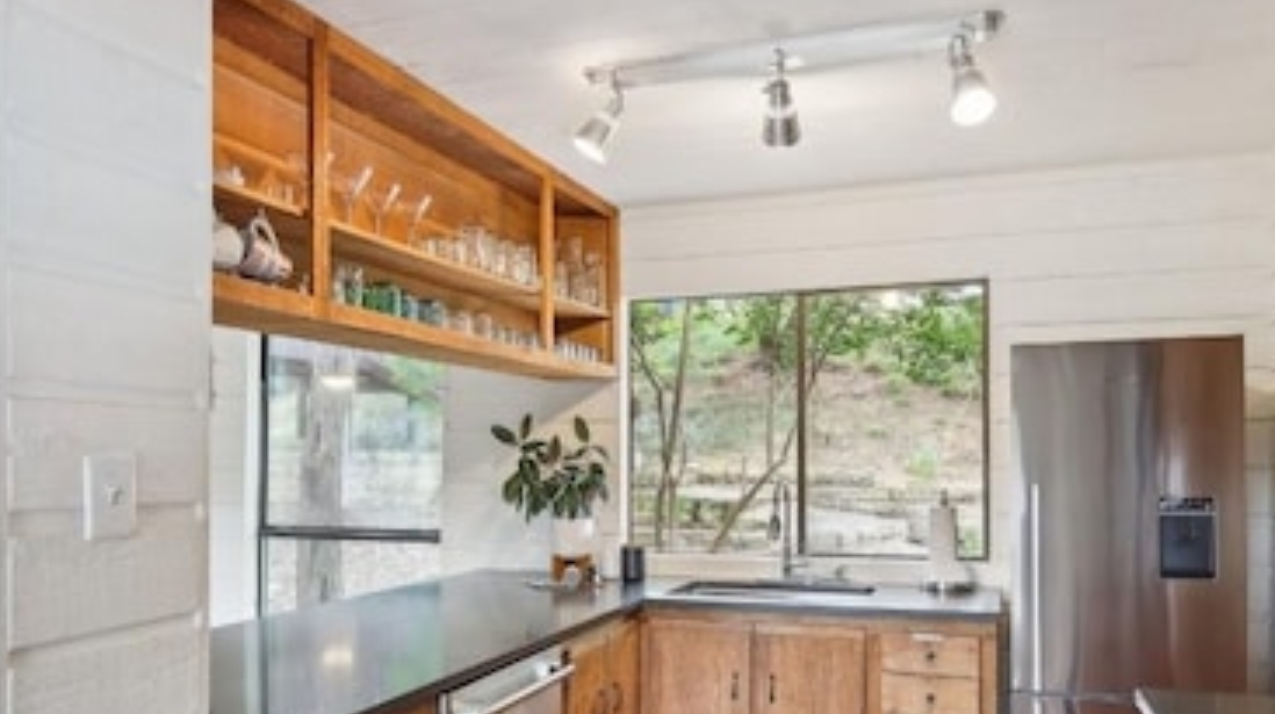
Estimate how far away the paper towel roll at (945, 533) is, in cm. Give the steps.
Edge pixels: (939, 494), (945, 565)
True size ≈ 24.9 cm
Size in pixels = √((945 - 939)² + (565 - 494)²) = 71 px
Focal length ≈ 1020 px
Distance = focal length · true size / size in pixels = 1020 · 24.9 / 71 = 357.7 cm
